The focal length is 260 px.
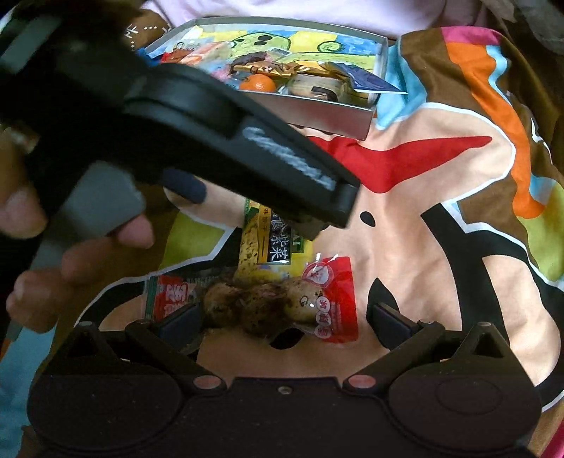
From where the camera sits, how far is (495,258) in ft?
0.392

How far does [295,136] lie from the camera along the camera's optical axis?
7.5cm

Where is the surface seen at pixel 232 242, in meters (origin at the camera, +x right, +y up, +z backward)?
(-0.040, 0.000, -0.196)

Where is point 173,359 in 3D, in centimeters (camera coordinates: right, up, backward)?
(-3.2, -3.3, -6.4)

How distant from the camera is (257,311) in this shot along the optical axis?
0.150 m

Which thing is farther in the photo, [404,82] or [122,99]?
[404,82]

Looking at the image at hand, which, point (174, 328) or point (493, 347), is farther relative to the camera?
point (174, 328)

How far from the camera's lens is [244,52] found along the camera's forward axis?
1.010 feet

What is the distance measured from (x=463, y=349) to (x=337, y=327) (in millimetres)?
83

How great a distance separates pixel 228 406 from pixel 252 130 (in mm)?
70

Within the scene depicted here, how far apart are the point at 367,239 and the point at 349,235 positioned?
0.013m

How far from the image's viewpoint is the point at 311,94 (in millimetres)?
210

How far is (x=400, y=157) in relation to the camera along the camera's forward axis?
21.3 cm

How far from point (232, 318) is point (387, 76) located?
0.303 m

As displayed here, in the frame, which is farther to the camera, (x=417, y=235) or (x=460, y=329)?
(x=417, y=235)

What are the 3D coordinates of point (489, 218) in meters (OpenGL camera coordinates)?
(0.132, 0.016, -0.132)

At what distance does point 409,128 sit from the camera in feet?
0.696

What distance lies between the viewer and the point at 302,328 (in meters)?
0.145

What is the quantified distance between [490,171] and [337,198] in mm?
154

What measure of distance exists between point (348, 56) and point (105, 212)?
367 mm

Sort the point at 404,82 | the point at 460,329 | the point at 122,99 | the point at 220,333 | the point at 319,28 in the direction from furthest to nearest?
1. the point at 319,28
2. the point at 404,82
3. the point at 220,333
4. the point at 460,329
5. the point at 122,99

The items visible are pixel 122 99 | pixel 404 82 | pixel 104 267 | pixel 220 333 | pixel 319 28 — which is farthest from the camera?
pixel 319 28

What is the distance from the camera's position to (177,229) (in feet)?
0.666
